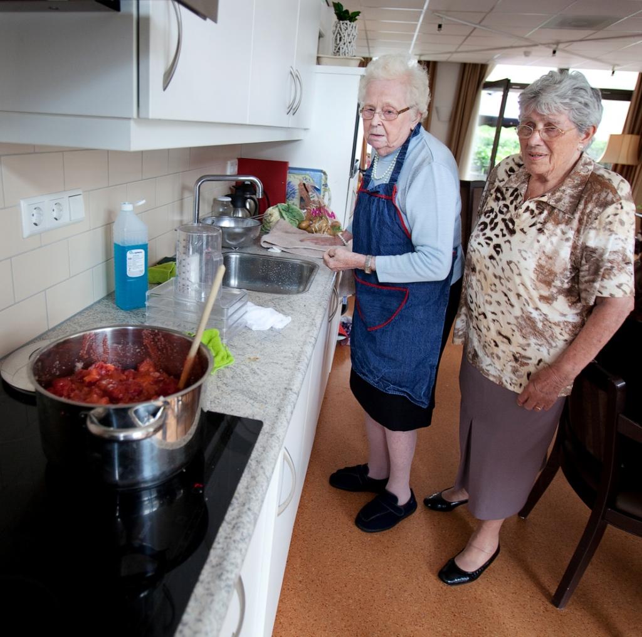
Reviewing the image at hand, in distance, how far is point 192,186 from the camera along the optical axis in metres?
1.96

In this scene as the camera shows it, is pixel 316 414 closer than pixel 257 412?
No

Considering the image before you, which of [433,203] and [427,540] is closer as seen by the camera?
[433,203]

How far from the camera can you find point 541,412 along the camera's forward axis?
1426 millimetres

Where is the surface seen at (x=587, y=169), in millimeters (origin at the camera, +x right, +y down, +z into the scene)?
(649, -363, 1232)

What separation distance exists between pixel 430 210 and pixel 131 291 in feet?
2.70

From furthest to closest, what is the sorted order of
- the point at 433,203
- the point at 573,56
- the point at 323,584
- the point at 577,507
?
the point at 573,56 → the point at 577,507 → the point at 323,584 → the point at 433,203

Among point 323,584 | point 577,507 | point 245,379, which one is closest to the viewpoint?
point 245,379

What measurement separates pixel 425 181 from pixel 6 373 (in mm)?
1085

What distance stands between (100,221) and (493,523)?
149cm

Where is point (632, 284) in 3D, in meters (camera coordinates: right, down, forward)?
(0.72, -0.08, 1.17)

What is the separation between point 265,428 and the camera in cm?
91

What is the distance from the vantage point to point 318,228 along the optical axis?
229 centimetres

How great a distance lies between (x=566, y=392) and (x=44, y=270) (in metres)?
1.36

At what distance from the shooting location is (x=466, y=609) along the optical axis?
5.20 ft

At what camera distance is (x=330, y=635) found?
1456 millimetres

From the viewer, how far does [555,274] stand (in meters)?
1.25

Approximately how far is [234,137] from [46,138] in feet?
1.81

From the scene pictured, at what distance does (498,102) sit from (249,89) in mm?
6864

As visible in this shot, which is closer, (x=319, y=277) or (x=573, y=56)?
(x=319, y=277)

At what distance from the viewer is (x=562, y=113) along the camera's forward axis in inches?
47.3

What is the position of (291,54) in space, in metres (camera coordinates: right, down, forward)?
(-0.10, -0.92, 1.78)

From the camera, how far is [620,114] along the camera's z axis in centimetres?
695
